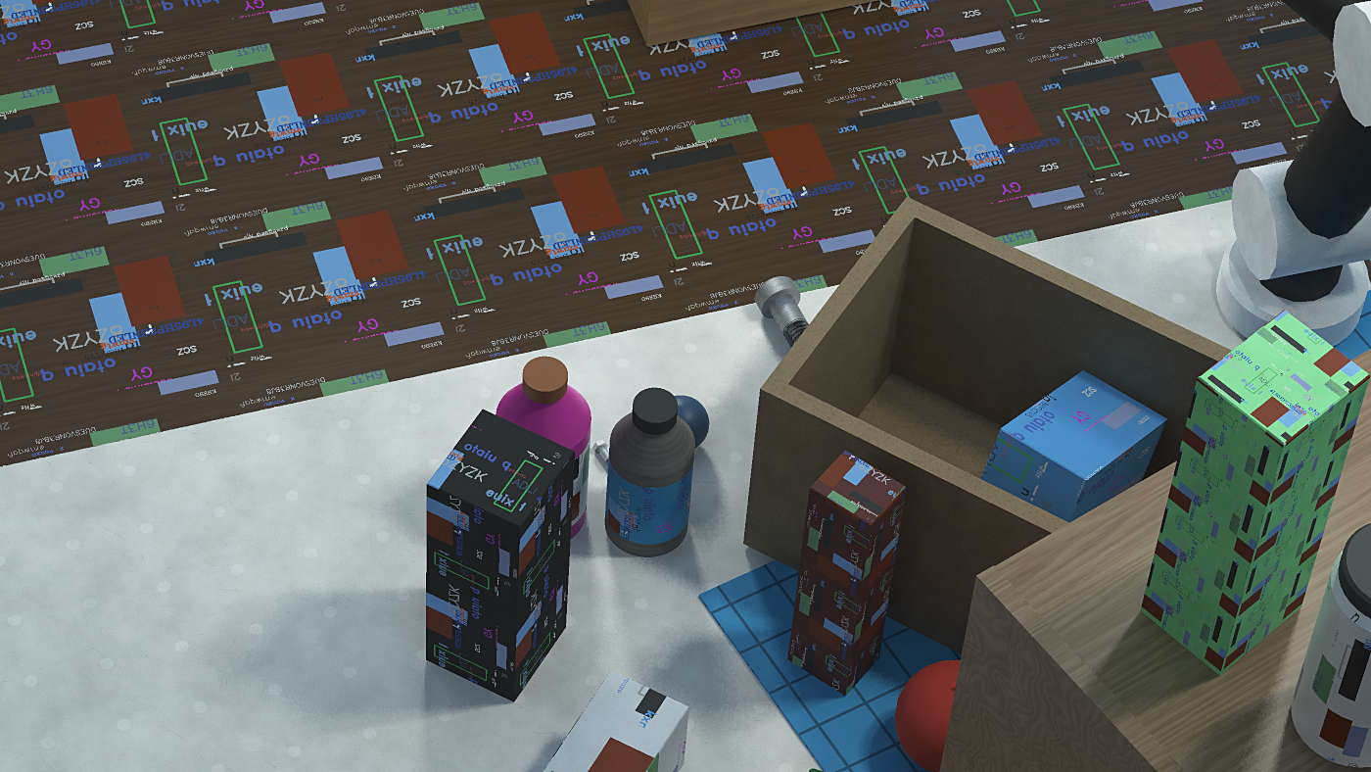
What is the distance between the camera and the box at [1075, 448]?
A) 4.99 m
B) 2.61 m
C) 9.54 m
B) 2.61 m
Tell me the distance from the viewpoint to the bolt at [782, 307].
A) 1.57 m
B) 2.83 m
B) 2.83 m
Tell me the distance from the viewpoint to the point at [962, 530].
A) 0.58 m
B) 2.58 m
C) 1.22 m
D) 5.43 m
B) 2.58 m
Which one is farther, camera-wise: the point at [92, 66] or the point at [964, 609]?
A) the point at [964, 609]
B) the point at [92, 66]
B) the point at [92, 66]
